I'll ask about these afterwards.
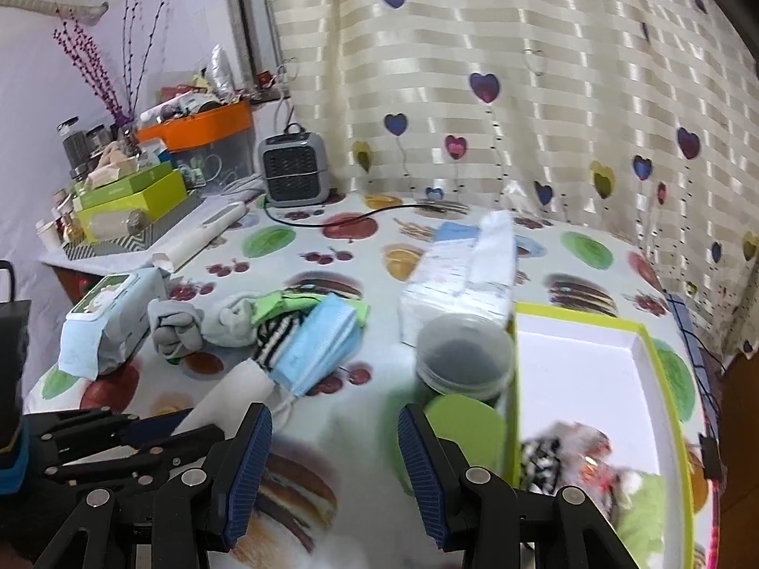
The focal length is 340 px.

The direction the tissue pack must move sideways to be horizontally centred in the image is right.
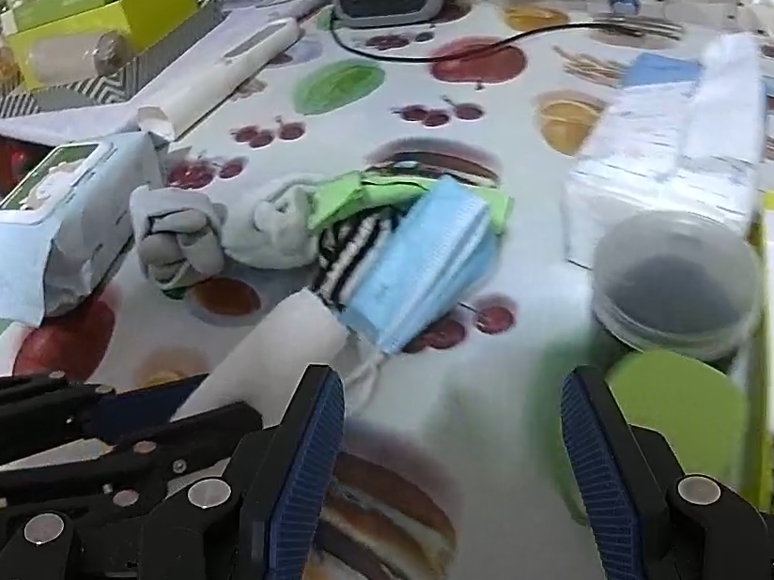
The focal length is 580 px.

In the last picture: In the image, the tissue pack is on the left.
